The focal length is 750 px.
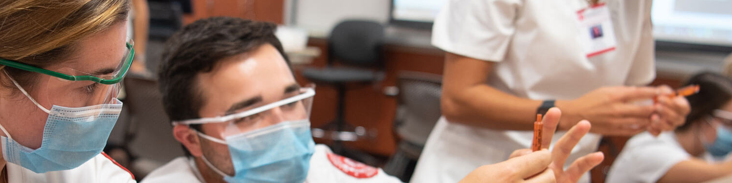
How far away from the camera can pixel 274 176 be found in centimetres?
129

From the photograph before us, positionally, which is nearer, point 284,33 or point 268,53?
point 268,53

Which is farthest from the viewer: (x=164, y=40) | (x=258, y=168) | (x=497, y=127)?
(x=164, y=40)

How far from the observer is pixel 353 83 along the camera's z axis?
5035 millimetres

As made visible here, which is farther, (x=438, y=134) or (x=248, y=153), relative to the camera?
(x=438, y=134)

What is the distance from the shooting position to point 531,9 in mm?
1615

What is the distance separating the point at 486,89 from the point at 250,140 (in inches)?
21.5

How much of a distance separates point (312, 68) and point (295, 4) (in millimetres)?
1062

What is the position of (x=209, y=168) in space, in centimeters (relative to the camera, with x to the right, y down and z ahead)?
(-29, 14, 136)

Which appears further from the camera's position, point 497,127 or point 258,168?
point 497,127

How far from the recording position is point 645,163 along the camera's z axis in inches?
93.8

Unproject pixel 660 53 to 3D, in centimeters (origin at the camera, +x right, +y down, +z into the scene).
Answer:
(162, -21, 435)

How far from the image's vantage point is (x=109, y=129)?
0.97 metres

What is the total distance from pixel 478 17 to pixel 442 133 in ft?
1.10

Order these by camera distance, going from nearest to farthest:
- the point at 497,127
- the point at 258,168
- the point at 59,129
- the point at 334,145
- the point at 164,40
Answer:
the point at 59,129 < the point at 258,168 < the point at 497,127 < the point at 164,40 < the point at 334,145

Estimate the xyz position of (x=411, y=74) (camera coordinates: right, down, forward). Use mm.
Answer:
(205, -78, 3465)

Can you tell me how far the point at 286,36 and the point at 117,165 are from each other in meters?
3.50

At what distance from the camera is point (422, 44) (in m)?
5.11

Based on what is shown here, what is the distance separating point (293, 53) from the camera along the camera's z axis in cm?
447

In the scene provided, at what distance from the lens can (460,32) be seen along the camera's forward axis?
1.61 m

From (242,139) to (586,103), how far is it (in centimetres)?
67

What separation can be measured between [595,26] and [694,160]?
0.92 m

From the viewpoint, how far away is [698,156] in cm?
272
